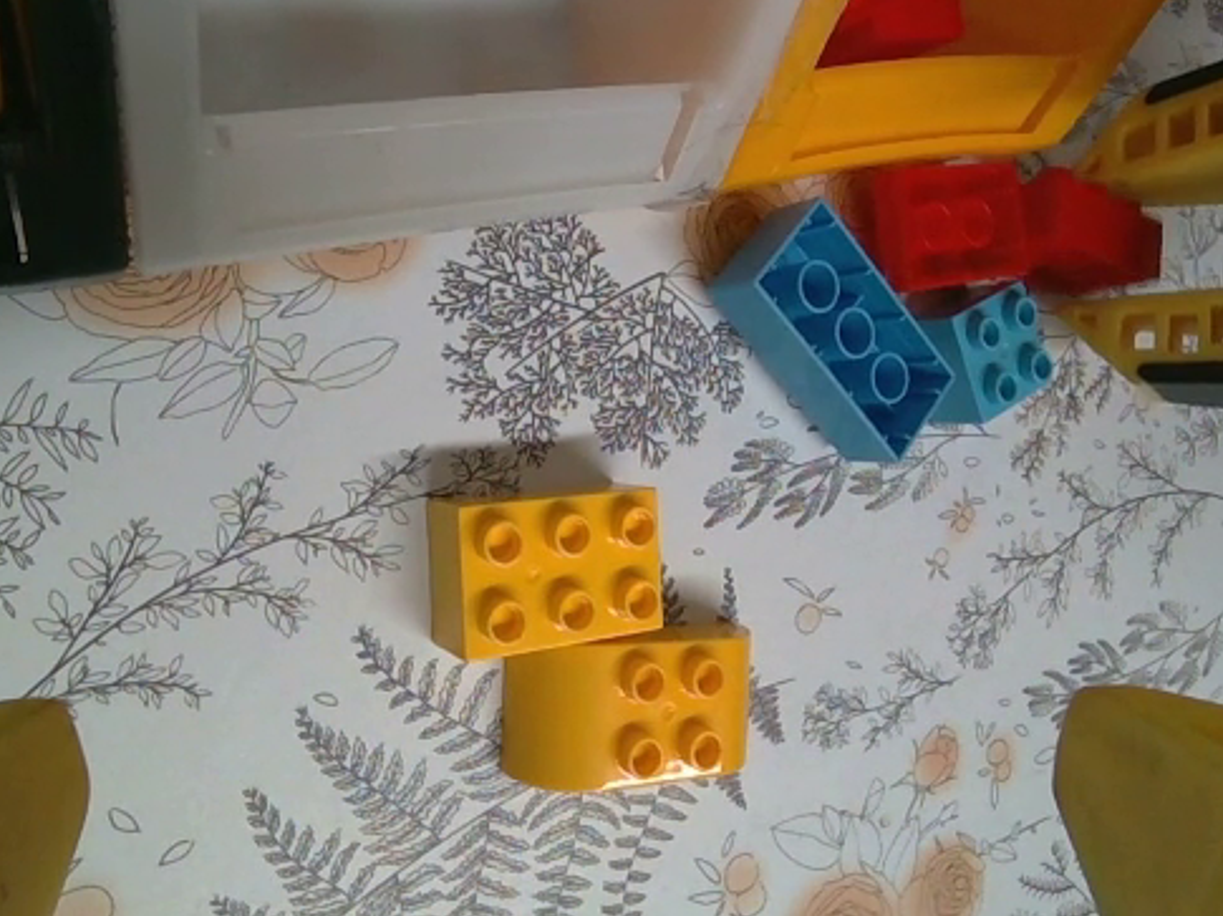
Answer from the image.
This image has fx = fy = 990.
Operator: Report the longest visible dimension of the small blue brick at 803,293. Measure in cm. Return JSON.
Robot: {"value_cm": 6.7}
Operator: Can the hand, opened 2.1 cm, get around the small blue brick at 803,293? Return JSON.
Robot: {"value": false}
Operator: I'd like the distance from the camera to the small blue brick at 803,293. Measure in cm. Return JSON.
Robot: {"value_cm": 23.8}
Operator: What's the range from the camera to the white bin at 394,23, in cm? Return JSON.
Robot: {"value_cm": 21.3}
